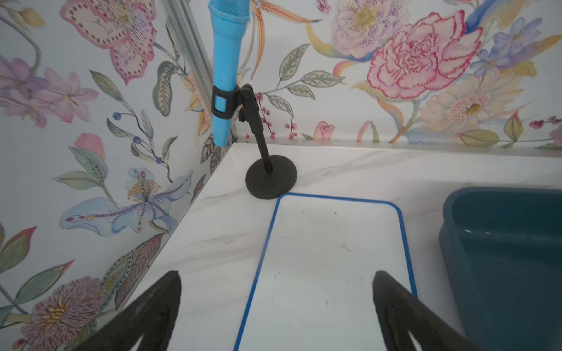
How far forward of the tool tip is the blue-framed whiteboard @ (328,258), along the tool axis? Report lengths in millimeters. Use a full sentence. In the pointing direction, the distance still to close between the jaws and the blue-framed whiteboard @ (328,258) is 143 mm.
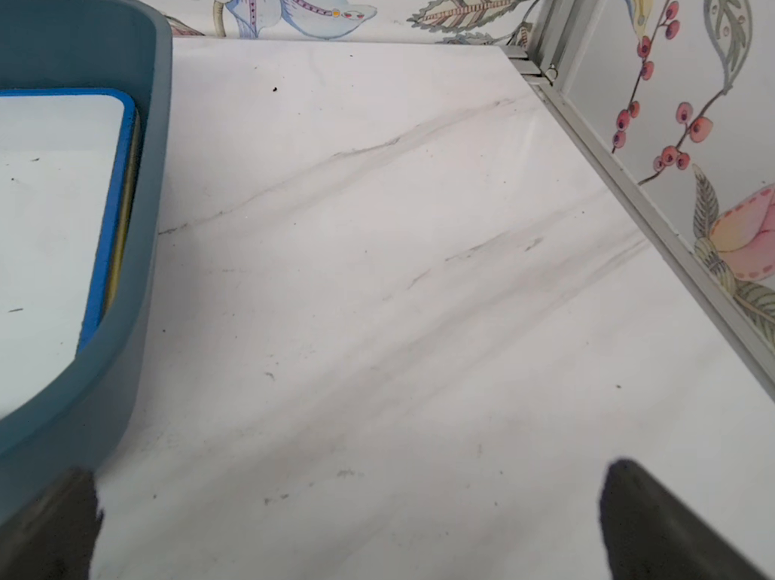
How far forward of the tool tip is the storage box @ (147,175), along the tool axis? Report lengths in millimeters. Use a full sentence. In the pointing direction, the distance still to close between the jaws and the storage box @ (147,175) is 104 mm.
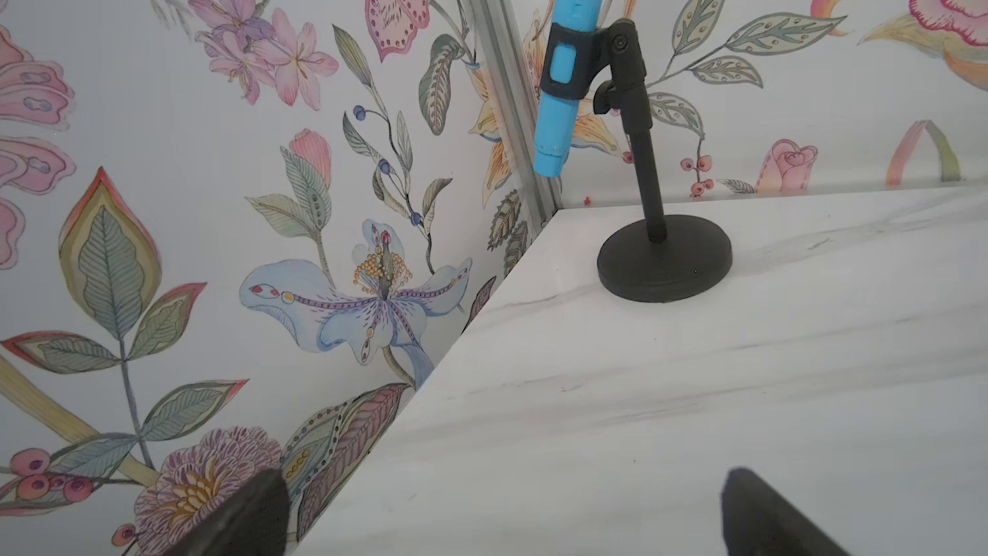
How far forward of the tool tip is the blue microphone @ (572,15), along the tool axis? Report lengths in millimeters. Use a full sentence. In the pointing direction, the distance still to close between the jaws and the blue microphone @ (572,15) is 277 mm.
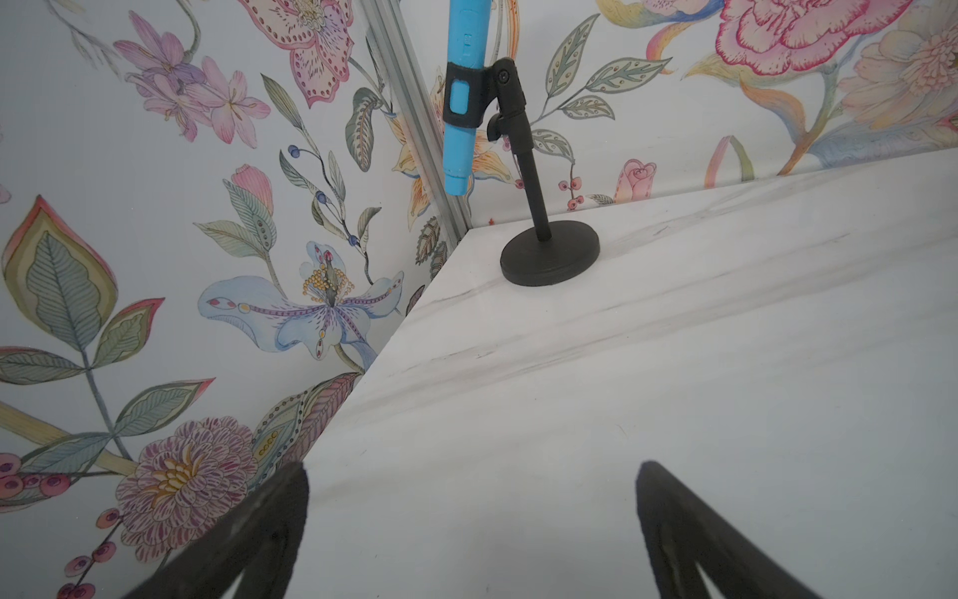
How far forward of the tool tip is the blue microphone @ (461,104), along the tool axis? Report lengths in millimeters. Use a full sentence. In the pointing direction, the distance still to close between the jaws and the blue microphone @ (461,104) is 280 mm.
